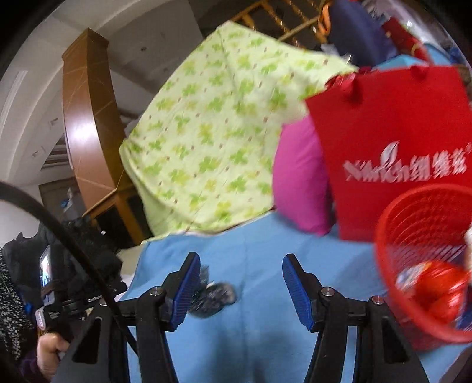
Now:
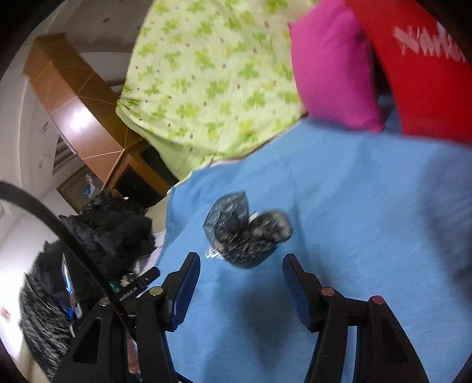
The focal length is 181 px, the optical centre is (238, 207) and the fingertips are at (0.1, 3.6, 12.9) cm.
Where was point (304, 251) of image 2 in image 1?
[241, 315]
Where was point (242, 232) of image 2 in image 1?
[201, 292]
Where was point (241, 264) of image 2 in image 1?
[196, 313]
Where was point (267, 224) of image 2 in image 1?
[219, 291]
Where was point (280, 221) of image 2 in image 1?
[228, 290]
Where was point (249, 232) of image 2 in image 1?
[205, 293]
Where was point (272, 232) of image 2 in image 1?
[221, 297]
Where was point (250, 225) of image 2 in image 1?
[207, 289]
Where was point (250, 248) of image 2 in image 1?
[204, 304]
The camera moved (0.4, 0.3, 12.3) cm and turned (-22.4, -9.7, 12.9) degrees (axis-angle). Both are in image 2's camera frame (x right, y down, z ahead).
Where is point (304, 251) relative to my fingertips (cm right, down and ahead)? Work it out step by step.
Match in image 1: (241, 315)
Lens distortion: too large to triangulate
Estimated depth ≈ 22.4 cm
Right of the camera ≈ 8.7 cm
Down from the camera ≈ 5.8 cm
Offset = (right, down, depth) - fingertips = (8.7, 5.8, 22.4) - (0.1, 3.6, 12.9) = (8.6, 2.2, 9.5) cm
Between the fingers? no
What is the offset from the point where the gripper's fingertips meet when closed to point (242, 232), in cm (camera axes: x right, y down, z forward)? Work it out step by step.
Match in image 1: (201, 292)
Lens distortion: too large to triangulate
Estimated depth ≈ 25.4 cm
Right of the camera = (x - centre x) * depth / focal length = (242 - 238) * 25.4 / 181 = 0.6 cm
Down from the camera = (y - centre y) * depth / focal length = (232 - 207) * 25.4 / 181 = 3.5 cm
Offset = (right, down, depth) - fingertips = (0.6, 3.5, 25.4) - (0.1, 3.6, 12.9) = (0.5, -0.1, 12.5) cm
Between the fingers? no
